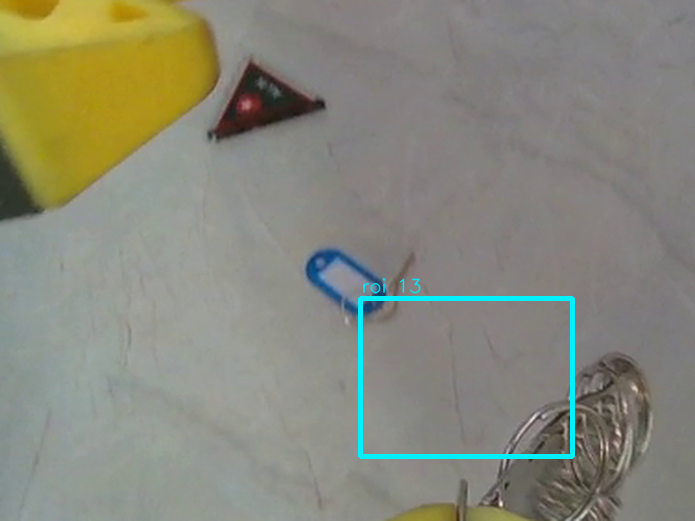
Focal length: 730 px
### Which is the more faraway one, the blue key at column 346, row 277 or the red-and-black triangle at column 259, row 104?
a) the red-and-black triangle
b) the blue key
a) the red-and-black triangle

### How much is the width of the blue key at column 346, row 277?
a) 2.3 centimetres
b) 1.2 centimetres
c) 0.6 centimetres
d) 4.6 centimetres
a) 2.3 centimetres

